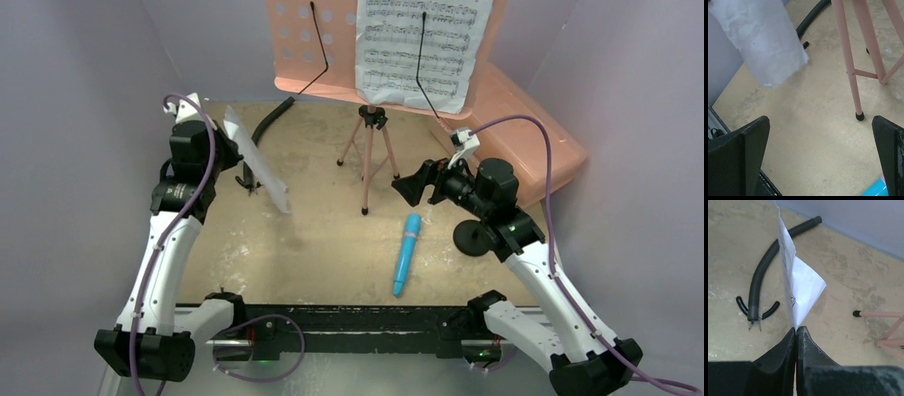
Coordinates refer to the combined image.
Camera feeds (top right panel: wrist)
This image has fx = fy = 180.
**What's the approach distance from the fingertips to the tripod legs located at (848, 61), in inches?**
5.5

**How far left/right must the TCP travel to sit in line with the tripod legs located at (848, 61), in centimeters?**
right by 4.1

